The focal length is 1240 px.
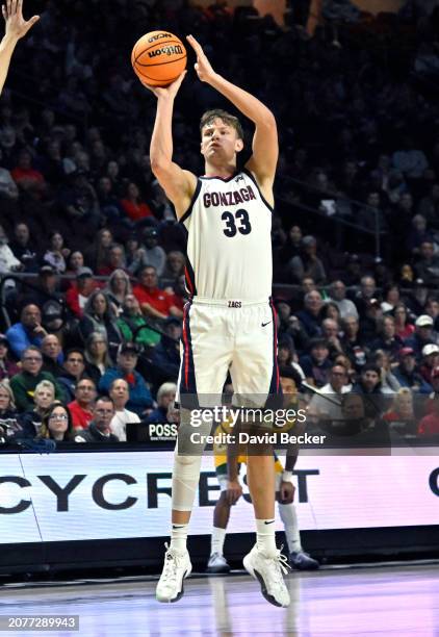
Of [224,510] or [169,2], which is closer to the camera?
[224,510]

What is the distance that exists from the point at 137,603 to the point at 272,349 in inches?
82.8

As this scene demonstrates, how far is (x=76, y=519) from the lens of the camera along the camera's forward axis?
1046 cm

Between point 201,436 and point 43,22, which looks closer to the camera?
point 201,436

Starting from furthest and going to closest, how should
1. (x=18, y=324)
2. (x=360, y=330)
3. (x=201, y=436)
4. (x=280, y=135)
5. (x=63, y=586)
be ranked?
(x=280, y=135) > (x=360, y=330) > (x=18, y=324) > (x=63, y=586) > (x=201, y=436)

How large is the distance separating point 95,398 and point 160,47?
19.2 ft

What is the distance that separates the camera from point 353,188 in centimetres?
2084

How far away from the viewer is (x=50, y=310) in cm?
1390

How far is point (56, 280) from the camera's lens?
1452 centimetres

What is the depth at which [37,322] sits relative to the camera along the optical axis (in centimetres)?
1354

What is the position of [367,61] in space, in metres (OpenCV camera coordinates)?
(2.79, -4.82, 23.22)

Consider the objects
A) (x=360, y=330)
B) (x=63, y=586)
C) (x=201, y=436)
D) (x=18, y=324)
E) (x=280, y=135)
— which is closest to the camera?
(x=201, y=436)

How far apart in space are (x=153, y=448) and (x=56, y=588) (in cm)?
175

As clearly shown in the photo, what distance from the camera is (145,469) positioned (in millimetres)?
10820

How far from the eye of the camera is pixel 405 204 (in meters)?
20.5

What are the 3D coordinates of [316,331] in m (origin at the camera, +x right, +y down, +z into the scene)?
(1.28, 0.17, 16.30)

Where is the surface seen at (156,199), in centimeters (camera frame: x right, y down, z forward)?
(-91, -172, 1781)

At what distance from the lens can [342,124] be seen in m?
21.8

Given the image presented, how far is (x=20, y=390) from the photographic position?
483 inches

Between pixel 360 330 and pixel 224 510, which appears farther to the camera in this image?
pixel 360 330

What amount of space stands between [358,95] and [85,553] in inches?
546

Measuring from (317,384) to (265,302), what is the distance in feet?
26.4

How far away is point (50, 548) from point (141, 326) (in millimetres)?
4602
